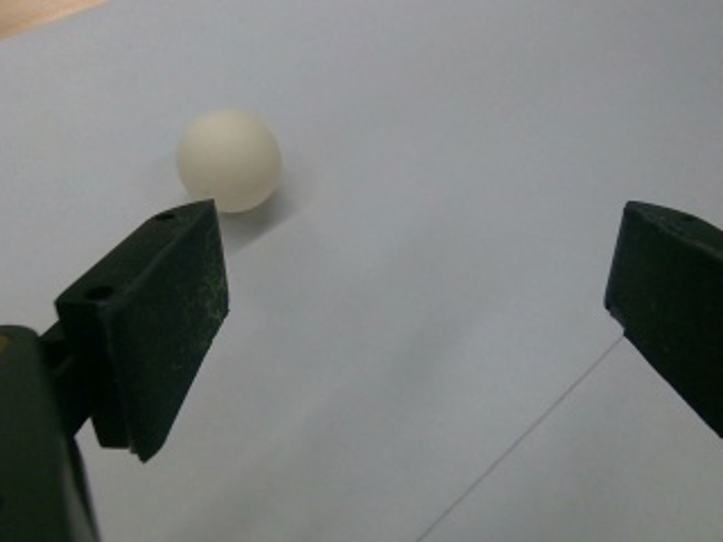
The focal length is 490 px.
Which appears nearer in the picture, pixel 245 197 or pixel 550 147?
pixel 245 197

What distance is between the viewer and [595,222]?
0.212 m

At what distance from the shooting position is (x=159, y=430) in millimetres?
79

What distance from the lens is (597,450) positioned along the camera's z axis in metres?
0.165

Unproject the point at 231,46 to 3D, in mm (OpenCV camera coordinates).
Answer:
(-67, -116, 256)

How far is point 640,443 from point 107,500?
176 millimetres

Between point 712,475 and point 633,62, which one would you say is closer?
point 712,475

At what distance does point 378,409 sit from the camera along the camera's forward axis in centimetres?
16.9

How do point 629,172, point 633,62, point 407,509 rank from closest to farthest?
1. point 407,509
2. point 629,172
3. point 633,62

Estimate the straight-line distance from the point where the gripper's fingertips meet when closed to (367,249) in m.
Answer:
0.093

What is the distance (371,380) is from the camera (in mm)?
174

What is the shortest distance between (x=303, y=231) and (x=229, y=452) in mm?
89

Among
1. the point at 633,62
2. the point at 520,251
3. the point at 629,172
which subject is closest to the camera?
the point at 520,251

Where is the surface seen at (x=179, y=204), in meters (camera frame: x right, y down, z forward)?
(-0.075, -0.028, 0.207)

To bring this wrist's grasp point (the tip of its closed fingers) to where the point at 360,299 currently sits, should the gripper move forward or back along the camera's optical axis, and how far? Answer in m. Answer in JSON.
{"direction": "forward", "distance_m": 0.082}

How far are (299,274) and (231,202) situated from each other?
38 mm

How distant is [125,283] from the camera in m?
0.073

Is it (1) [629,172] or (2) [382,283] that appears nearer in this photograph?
(2) [382,283]

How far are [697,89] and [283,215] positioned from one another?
235mm

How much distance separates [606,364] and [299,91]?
0.185m

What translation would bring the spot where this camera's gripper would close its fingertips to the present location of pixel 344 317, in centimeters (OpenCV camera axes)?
(-1.6, 2.2, 7.8)

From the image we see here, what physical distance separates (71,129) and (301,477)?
18.4 cm

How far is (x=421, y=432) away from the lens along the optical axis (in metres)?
0.166

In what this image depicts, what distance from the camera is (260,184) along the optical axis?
7.46 inches

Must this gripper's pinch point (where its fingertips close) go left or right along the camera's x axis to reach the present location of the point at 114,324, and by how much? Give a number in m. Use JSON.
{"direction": "left", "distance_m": 0.044}

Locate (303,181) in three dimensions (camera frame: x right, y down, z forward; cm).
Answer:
(-2.5, -3.9, 21.6)

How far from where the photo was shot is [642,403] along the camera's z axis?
0.568 ft
